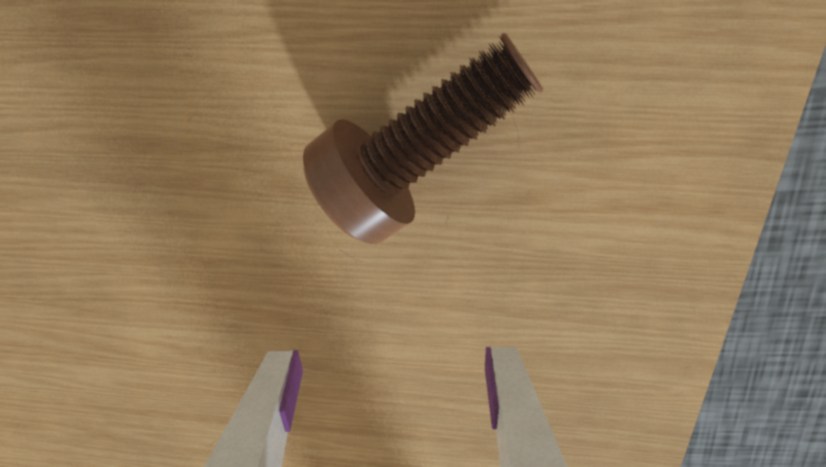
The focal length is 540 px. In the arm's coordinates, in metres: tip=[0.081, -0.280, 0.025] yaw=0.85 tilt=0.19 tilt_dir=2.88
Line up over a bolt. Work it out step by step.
Bolt: pixel (410, 144)
Going straight down, the gripper lands at: (415, 245)
Gap right in the picture ≈ 0.002 m
Gap up in the picture ≈ 0.046 m
Picture right, in the arm's axes = (cos(yaw), sin(yaw)) = (cos(0.85), sin(0.85)) = (0.660, 0.751)
Picture up, in the arm's axes = (-sin(yaw), cos(yaw)) = (-0.751, 0.660)
Move = gap right × picture right + gap up × picture up = 0.002 × (0.660, 0.751) + 0.046 × (-0.751, 0.660) = (-0.033, 0.032) m
New position = tip + move = (0.081, -0.280) + (-0.033, 0.032) = (0.048, -0.248) m
Distance to move = √((-0.033)² + 0.032²) = 0.046 m
Lined up already (within 0.02 m)? 0.046 ≥ 0.02, so no
